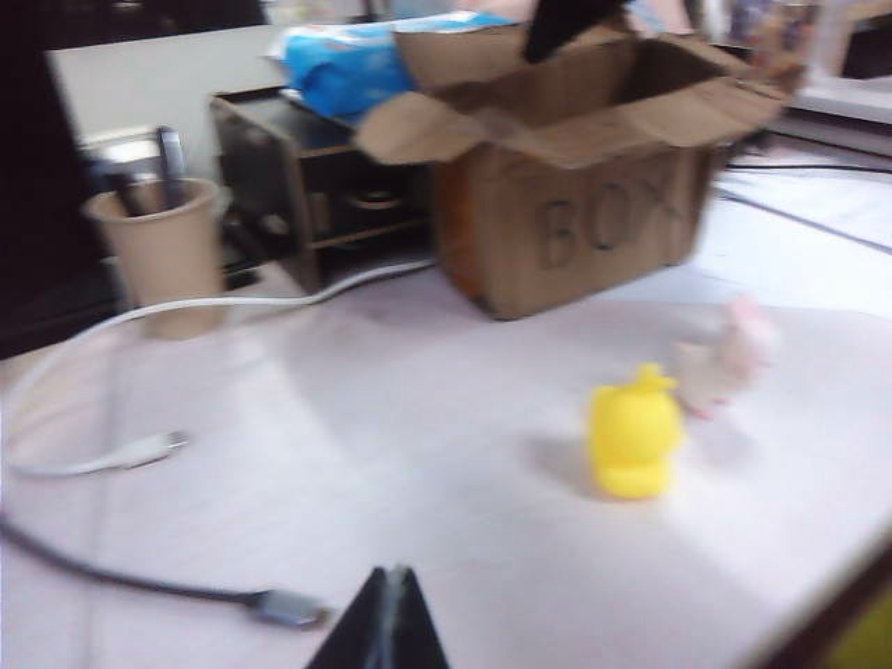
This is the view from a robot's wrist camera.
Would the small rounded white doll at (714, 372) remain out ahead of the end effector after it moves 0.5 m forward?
no

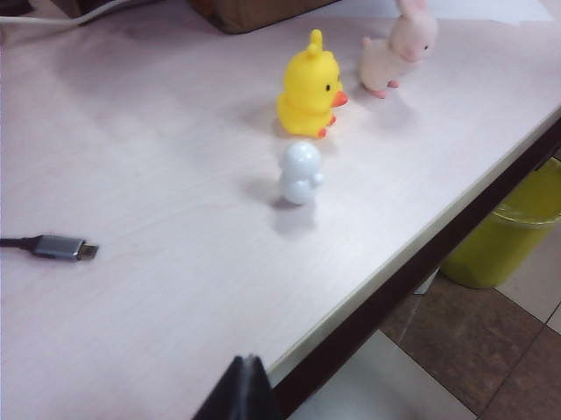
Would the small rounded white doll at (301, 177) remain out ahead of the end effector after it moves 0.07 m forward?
yes

